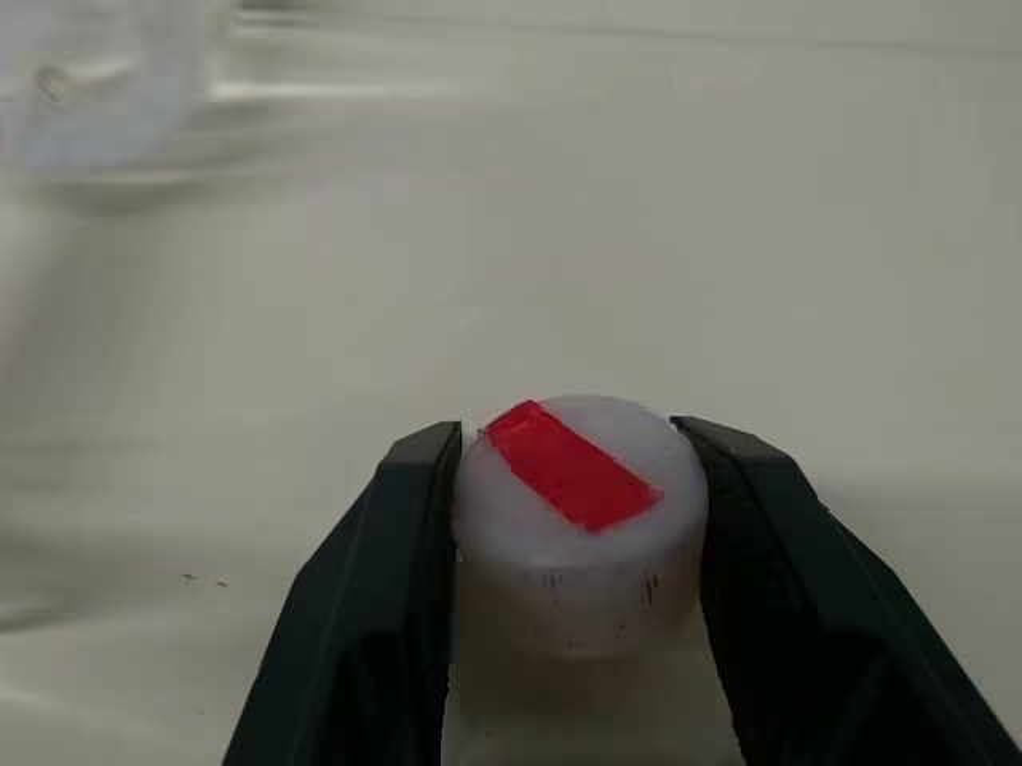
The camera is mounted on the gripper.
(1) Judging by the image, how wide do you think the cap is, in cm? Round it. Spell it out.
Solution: Three centimetres.
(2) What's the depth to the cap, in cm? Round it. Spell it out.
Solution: Eight centimetres.
